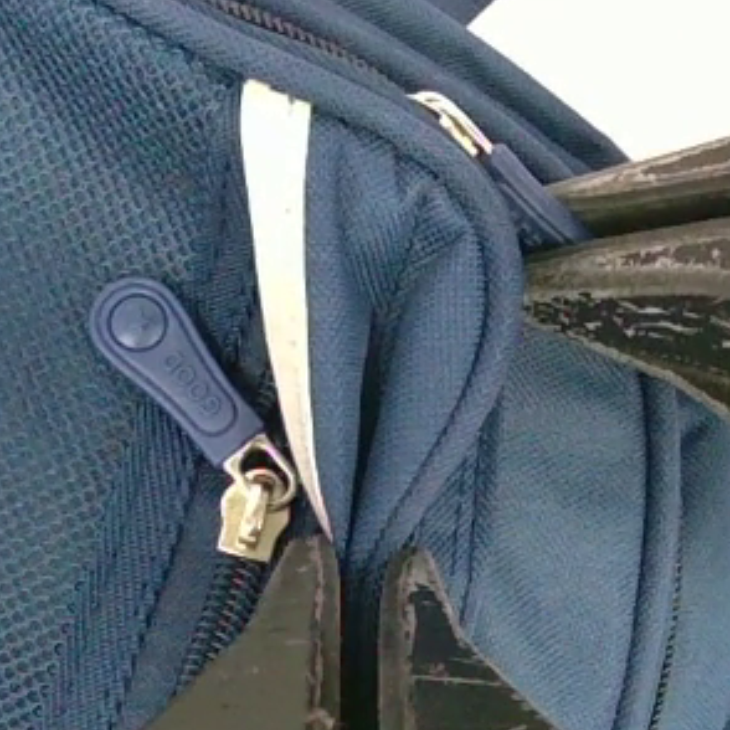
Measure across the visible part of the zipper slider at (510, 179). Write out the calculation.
Actual size ≈ 3.0 cm
Edge pixels: (424, 92), (573, 242)
Size in the image = √((573 − 424)² + (242 − 92)²) = 211 px
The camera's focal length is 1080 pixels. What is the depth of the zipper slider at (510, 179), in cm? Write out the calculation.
Distance from the camera = focal length × actual size ÷ size in the image = 1080 × 3.0 ÷ 211 = 15.4 cm
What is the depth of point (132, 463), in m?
0.159
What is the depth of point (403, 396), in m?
0.142
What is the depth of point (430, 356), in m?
0.143
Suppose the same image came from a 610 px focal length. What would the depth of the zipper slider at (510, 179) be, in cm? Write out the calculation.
Distance from the camera = focal length × actual size ÷ size in the image = 610 × 3.0 ÷ 211 = 8.7 cm
